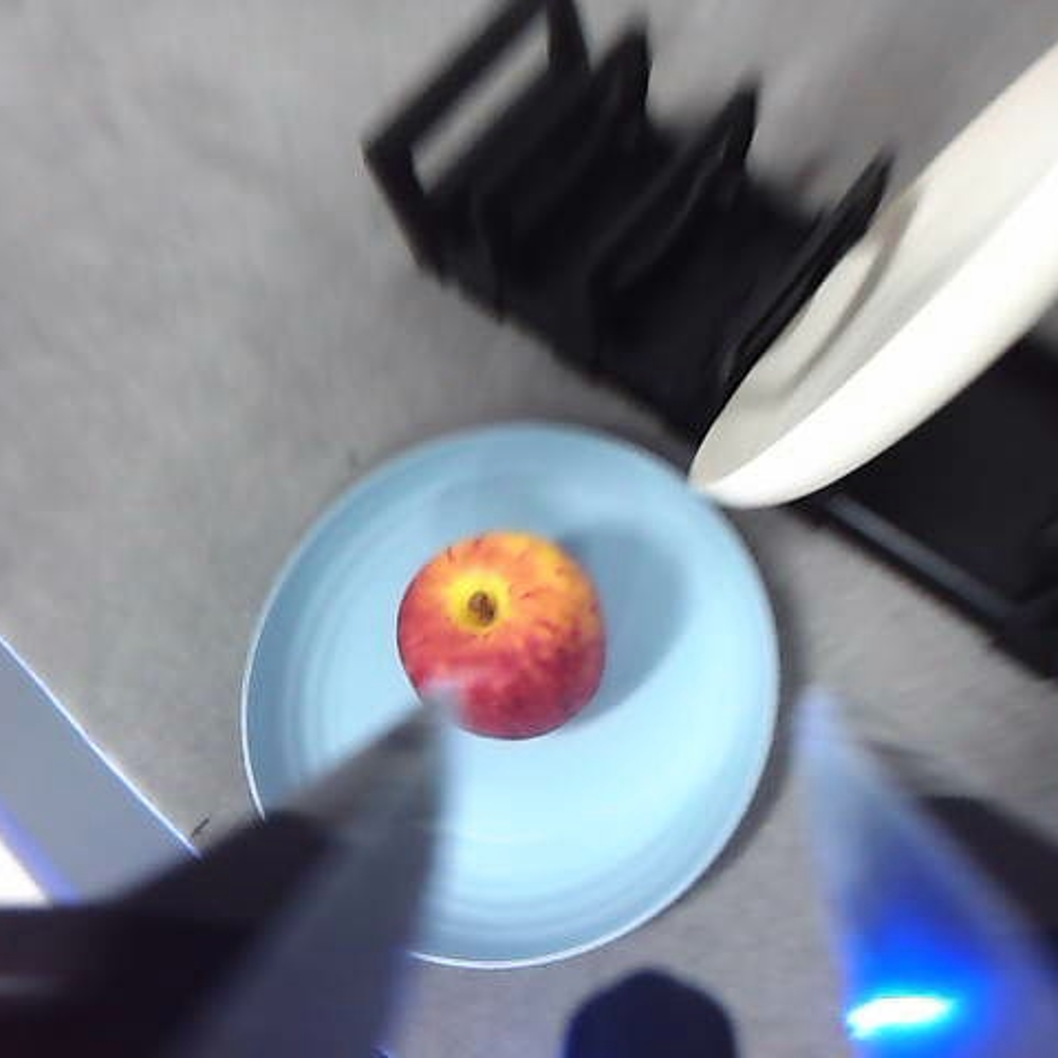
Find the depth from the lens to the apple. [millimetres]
325
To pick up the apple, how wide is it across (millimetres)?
70
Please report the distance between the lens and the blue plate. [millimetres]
368
